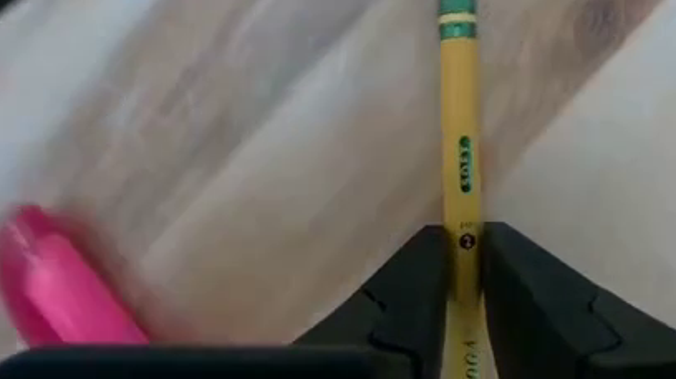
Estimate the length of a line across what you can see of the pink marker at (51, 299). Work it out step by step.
True size ≈ 1.9 cm
Opposite edges: (14, 327), (95, 267)
Apparent size = √((95 - 14)² + (327 - 267)²) = 101 px
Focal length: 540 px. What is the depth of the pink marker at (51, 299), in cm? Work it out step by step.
Depth = focal length · true size / apparent size = 540 · 1.9 / 101 = 10.2 cm
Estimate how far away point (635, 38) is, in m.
0.114
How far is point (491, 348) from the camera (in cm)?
9.6
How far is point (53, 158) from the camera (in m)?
0.113
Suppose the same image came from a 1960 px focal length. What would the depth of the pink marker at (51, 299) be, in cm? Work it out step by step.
Depth = focal length · true size / apparent size = 1960 · 1.9 / 101 = 36.9 cm
